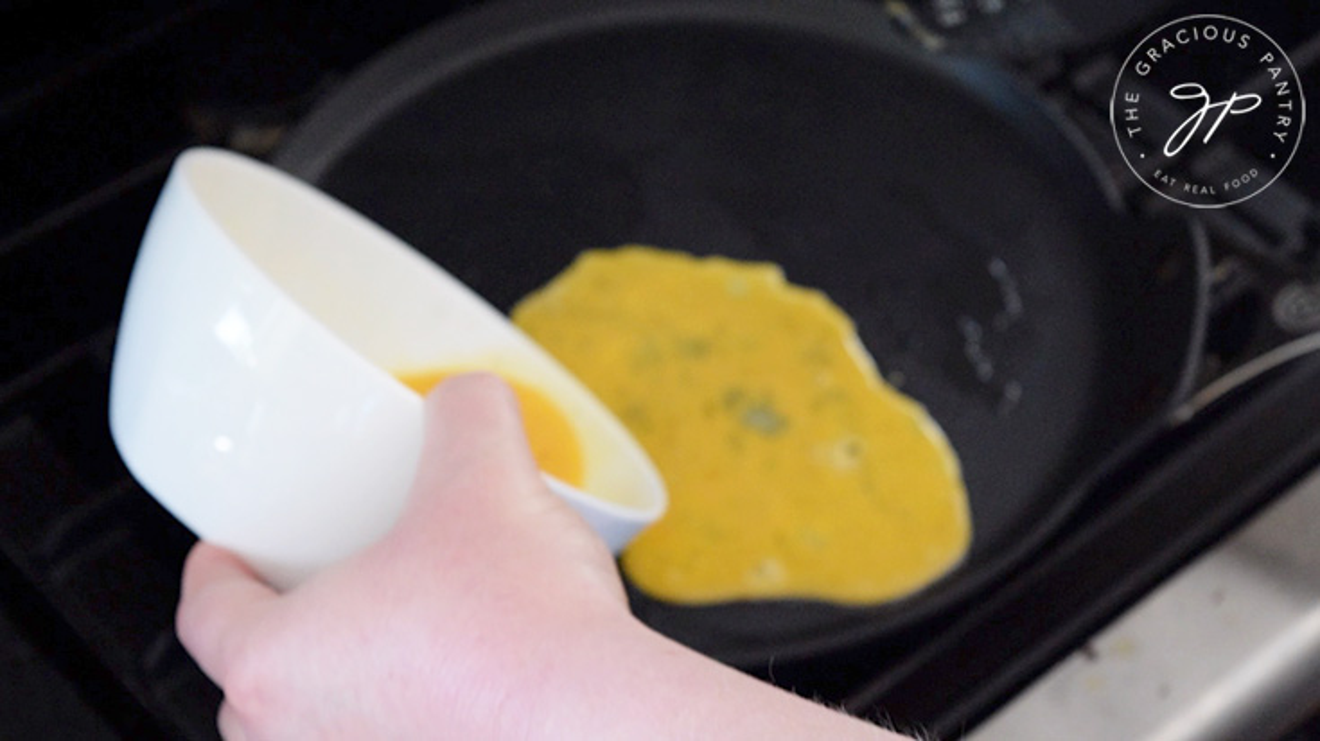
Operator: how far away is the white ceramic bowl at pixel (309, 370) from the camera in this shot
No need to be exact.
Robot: 421 mm
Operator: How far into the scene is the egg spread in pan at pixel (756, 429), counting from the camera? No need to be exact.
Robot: 594 mm
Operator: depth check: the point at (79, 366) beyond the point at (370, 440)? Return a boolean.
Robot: true
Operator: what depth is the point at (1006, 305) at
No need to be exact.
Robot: 614 mm
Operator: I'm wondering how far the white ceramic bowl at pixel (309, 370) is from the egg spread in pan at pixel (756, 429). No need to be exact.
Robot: 202 mm
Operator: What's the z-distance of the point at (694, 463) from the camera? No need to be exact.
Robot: 584 mm
